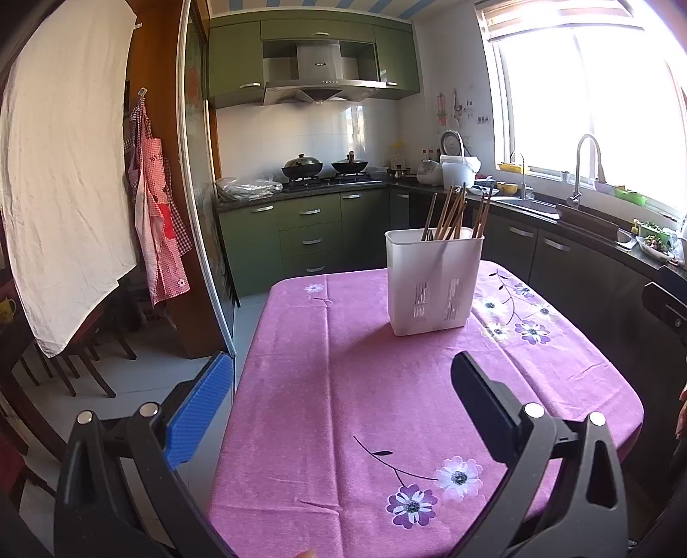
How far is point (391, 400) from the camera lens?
298 millimetres

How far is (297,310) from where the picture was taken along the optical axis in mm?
511

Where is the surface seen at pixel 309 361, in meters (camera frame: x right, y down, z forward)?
(-0.046, 0.117, 0.376)

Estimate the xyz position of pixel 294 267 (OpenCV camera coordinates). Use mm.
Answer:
(-348, -106, 1969)

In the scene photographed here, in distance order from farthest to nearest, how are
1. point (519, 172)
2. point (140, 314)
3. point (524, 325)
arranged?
point (140, 314) → point (519, 172) → point (524, 325)

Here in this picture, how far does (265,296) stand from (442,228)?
5.901ft

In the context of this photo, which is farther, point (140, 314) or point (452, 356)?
point (140, 314)

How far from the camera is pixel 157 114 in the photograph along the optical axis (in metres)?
0.835

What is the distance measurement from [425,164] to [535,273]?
3.580ft

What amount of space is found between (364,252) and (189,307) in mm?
1364

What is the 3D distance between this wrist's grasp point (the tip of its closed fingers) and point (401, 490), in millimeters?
185

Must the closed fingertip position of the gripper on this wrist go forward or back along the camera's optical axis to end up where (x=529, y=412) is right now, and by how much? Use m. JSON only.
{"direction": "back", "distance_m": 0.070}

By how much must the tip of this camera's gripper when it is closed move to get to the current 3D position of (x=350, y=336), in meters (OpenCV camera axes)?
(0.016, 0.054, 0.293)

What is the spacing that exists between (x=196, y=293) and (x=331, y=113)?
1.918 meters

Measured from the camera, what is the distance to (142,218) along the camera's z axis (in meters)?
0.916

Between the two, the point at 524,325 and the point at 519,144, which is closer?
the point at 524,325

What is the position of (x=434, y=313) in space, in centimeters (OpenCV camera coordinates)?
(14.6, 5.1, 39.3)

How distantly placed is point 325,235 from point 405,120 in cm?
144.1

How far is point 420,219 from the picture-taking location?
1.640 m

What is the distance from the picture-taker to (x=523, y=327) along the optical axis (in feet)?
1.258

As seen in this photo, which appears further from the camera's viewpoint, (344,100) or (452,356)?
(344,100)

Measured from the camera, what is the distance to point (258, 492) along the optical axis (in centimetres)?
19.1

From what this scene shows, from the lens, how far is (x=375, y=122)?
2.209 metres

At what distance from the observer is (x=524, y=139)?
1283mm

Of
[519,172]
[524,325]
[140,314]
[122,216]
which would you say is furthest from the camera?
[140,314]

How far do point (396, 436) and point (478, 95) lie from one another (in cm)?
209.3

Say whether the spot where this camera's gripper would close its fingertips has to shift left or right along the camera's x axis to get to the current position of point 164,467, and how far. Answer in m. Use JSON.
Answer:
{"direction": "left", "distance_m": 0.045}
